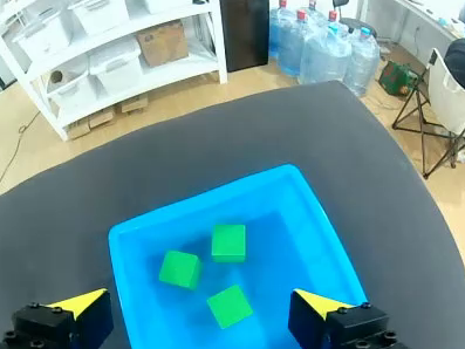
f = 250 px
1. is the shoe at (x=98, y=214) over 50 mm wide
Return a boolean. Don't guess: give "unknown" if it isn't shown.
unknown
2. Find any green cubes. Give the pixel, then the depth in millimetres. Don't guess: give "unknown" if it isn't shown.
(x=179, y=271), 214 mm
